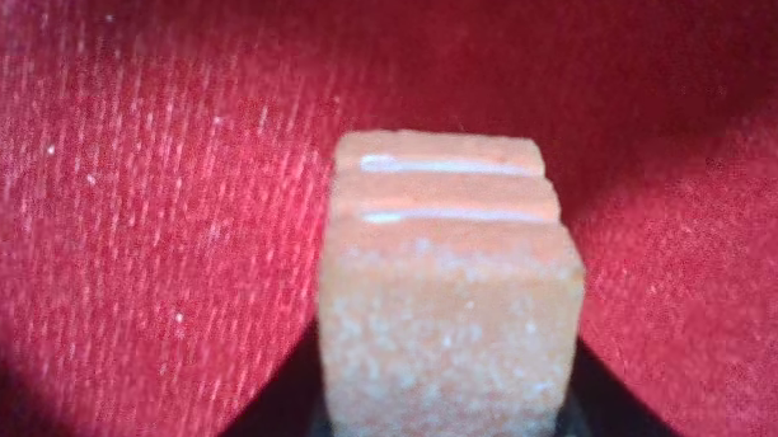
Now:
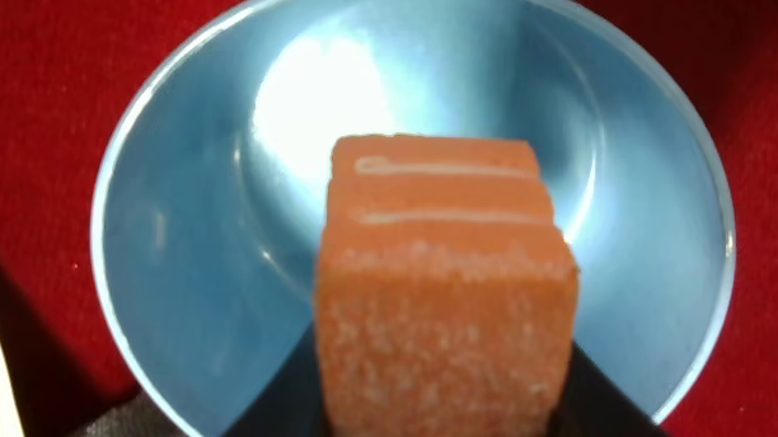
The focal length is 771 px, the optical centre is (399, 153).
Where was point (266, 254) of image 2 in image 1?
out of view
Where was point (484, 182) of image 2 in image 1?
moved
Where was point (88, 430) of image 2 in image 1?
out of view
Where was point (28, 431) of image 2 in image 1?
out of view
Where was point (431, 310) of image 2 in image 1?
moved
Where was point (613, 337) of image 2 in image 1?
out of view
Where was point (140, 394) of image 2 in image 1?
out of view
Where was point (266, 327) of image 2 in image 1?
out of view
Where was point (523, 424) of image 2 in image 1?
moved
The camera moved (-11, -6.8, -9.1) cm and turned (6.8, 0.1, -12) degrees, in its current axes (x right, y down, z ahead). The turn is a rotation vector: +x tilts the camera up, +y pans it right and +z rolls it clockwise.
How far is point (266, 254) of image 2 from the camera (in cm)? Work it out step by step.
Match in image 1: out of view, so can't triangulate
Estimated depth ≈ 19.8 cm
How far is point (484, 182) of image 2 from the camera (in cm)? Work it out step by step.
Match in image 1: it moved, so can't triangulate
Estimated depth ≈ 9.2 cm
